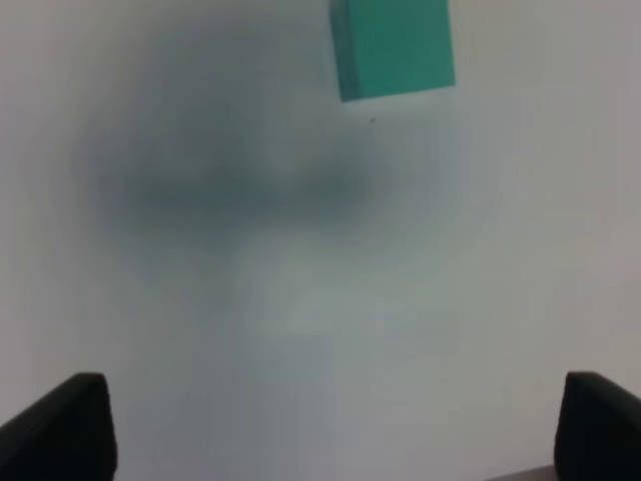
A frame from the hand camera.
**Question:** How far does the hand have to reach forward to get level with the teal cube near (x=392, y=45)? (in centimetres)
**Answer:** ~16.1 cm

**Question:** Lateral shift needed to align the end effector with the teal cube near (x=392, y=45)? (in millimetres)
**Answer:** 25 mm to the right

